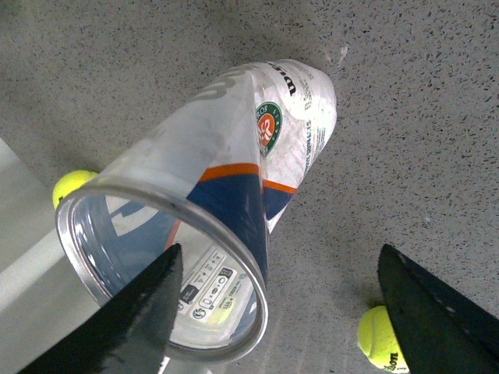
- which object is farther from the fingertips, the can at 214,171 or the label at 269,116? just the name please. Format: JSON
- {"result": "label"}
- In this wrist-camera shot, is the ball at 76,178 to the right or the left of the label at 269,116? Format: JSON
- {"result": "left"}
- would the gripper's fingertips end up beyond the ball at 76,178 after going 18 centimetres forward? Format: JSON
- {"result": false}
- To drag the label at 269,116 across to the ball at 76,178, does it go up or down in the image? Format: JSON
- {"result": "down"}
